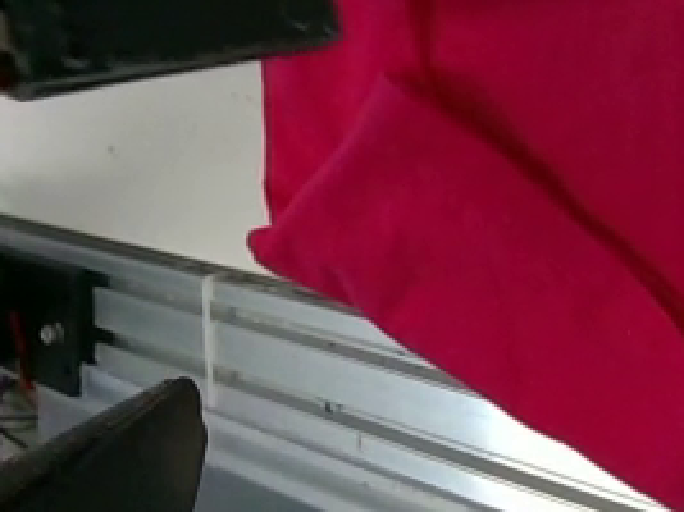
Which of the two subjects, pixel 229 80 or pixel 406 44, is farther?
pixel 229 80

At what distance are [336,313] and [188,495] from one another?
270 millimetres

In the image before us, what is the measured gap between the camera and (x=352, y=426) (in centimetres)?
41.7

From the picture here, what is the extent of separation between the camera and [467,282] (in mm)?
355

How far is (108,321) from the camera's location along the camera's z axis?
547 millimetres

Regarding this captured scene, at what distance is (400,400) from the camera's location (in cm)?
39.5

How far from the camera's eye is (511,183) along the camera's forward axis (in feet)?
1.101

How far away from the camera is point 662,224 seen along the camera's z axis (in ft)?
0.980

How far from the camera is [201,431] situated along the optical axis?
0.157 metres

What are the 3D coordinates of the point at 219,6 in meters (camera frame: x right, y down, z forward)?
(-0.030, -0.063, 0.263)

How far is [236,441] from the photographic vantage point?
1.560 feet

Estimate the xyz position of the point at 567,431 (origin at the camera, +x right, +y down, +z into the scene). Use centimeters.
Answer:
(7.4, 5.8, 32.5)

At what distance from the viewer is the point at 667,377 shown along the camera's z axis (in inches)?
11.49

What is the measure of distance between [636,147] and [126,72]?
150mm

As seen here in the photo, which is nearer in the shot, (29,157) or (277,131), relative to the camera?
(277,131)

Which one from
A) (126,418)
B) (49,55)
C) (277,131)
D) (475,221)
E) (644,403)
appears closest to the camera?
(126,418)

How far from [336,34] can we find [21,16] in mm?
83

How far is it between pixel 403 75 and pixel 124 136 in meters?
0.199

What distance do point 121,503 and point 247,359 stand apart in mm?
340

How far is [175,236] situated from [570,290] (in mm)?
232

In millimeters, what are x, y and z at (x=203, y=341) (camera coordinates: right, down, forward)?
(-63, 40, 487)

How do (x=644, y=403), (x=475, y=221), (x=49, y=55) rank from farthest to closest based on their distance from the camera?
1. (x=475, y=221)
2. (x=644, y=403)
3. (x=49, y=55)
